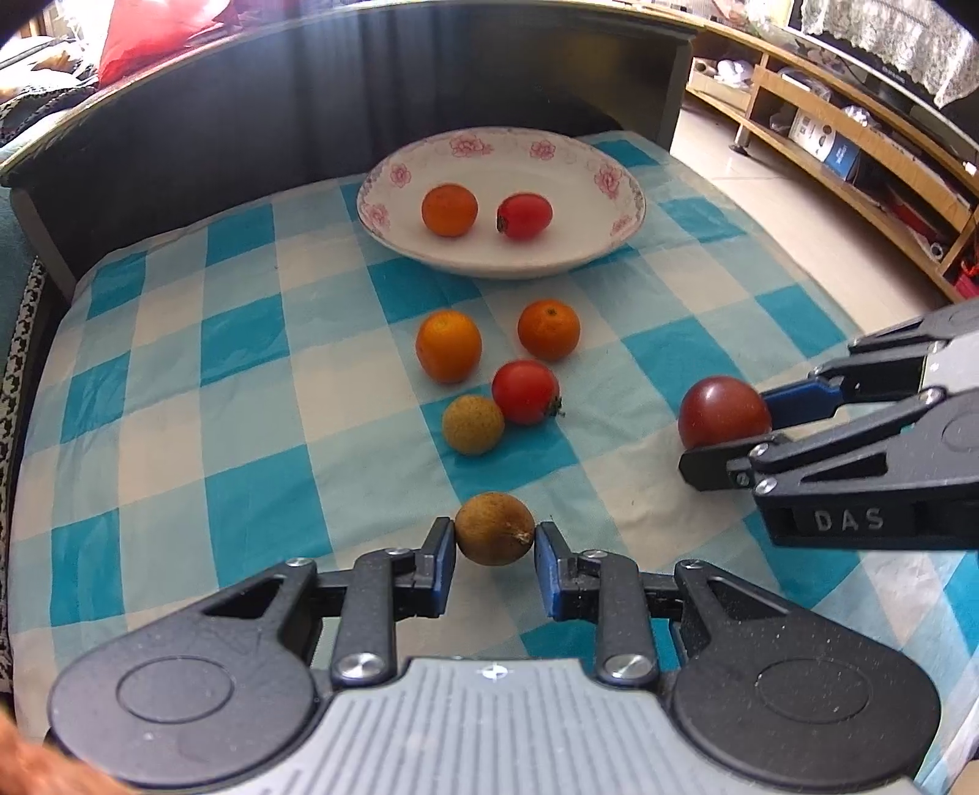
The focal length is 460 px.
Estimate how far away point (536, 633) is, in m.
0.16
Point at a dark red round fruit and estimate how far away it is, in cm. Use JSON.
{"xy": [722, 410], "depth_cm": 16.7}
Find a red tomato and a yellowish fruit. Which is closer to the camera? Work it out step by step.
Red tomato: pixel (525, 388), depth ≈ 19.2 cm
Yellowish fruit: pixel (494, 525), depth ≈ 14.4 cm
Compare the depths: 14.4 < 19.2
Closer: yellowish fruit
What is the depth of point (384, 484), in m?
0.19
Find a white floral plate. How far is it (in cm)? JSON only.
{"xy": [596, 200], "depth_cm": 28.2}
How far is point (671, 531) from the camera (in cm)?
18.0
